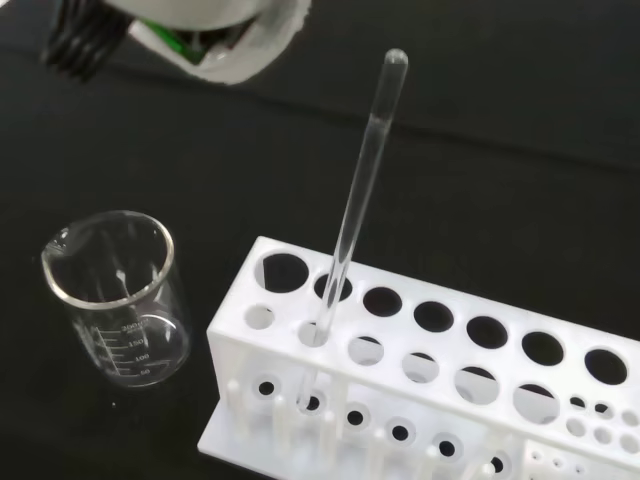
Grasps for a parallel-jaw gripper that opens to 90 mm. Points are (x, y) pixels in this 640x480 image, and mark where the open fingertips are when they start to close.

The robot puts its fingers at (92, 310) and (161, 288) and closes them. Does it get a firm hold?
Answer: No

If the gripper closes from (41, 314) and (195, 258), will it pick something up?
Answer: Yes

